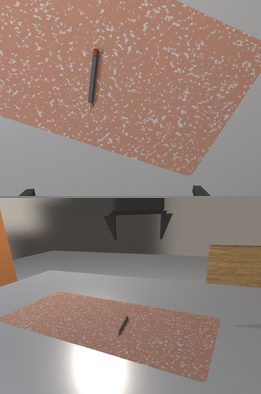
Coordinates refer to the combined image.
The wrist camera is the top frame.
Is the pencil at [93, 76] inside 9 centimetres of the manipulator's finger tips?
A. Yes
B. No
B
